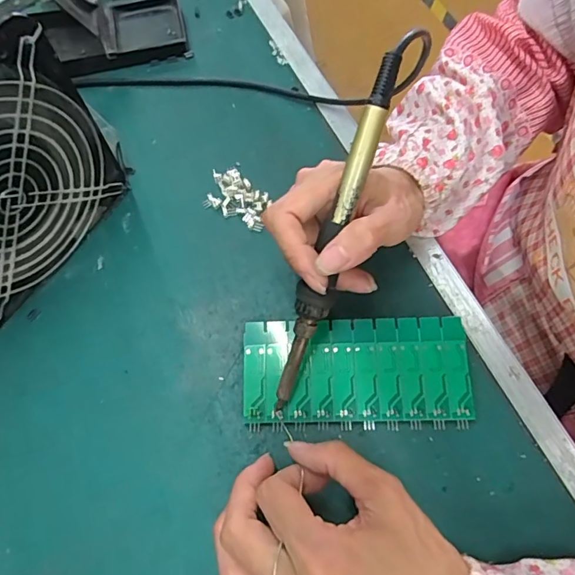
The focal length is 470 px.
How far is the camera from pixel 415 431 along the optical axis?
28.6 centimetres

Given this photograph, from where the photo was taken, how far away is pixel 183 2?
45.5 cm

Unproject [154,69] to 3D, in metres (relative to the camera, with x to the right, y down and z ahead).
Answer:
(-0.120, -0.196, 0.424)

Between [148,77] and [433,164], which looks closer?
[433,164]

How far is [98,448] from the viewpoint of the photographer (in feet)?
0.948

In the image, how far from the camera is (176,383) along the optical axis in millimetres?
305

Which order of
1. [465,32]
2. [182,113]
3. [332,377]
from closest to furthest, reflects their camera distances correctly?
[332,377]
[465,32]
[182,113]

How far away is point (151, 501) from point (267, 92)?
325mm

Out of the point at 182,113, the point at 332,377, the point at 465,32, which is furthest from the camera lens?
the point at 182,113

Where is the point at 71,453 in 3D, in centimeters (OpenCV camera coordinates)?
(-13.2, 10.2, 28.8)

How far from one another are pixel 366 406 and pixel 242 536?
0.105 m

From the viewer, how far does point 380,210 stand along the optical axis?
26.0 centimetres

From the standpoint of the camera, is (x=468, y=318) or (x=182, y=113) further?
(x=182, y=113)

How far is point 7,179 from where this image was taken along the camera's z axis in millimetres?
271

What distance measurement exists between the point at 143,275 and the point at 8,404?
0.388ft

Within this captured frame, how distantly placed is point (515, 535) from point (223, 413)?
180 mm

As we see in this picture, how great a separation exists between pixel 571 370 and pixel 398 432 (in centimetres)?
19.4

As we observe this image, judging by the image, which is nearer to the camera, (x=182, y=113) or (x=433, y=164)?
(x=433, y=164)

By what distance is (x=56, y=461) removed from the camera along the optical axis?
0.941 feet

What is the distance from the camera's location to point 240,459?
0.928 ft

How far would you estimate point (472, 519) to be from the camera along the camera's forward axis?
263 mm

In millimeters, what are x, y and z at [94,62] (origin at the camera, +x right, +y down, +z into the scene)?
(-170, -198, 414)

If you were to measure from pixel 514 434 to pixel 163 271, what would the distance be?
25.2cm
